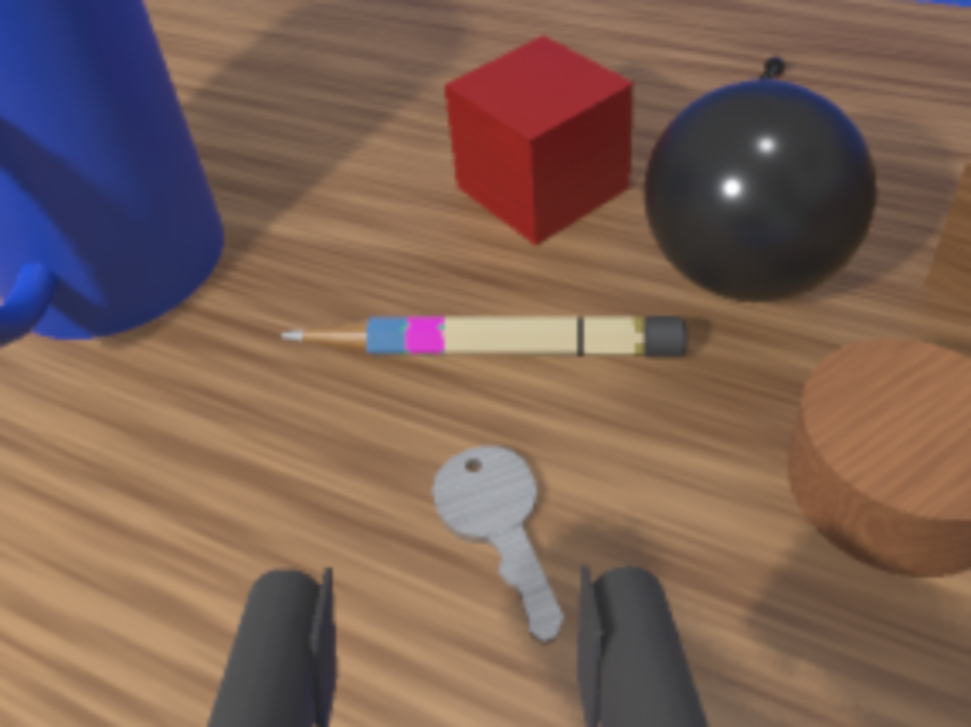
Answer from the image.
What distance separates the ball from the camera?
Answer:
Depth: 21.0 cm.
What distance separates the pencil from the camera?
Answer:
Depth: 23.5 cm.
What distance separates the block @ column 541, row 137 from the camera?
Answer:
Depth: 24.8 cm.
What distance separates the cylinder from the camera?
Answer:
Depth: 18.3 cm.
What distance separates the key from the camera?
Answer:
Depth: 20.2 cm.
